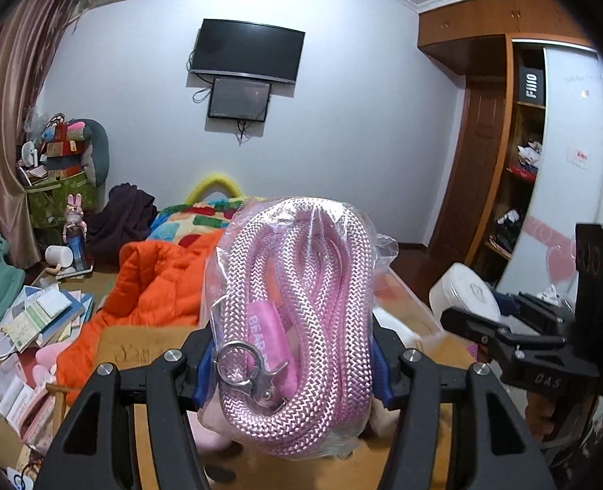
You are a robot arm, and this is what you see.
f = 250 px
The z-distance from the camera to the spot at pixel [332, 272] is 0.10 m.
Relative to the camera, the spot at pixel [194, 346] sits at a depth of 0.08 m.
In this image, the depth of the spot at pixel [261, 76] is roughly 1.36 m.
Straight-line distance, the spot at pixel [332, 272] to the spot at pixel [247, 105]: 1.67 m.
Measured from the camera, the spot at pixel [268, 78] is 1.38 m away.
